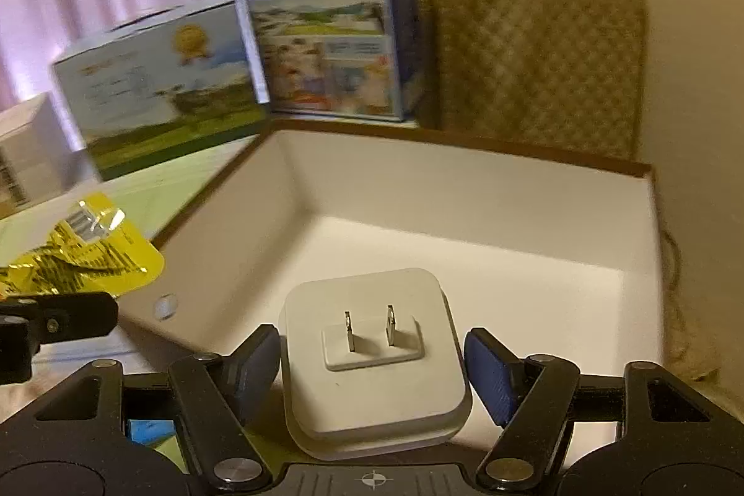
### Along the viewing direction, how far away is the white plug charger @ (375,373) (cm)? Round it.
About 12cm.

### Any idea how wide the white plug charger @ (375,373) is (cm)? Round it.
About 5cm.

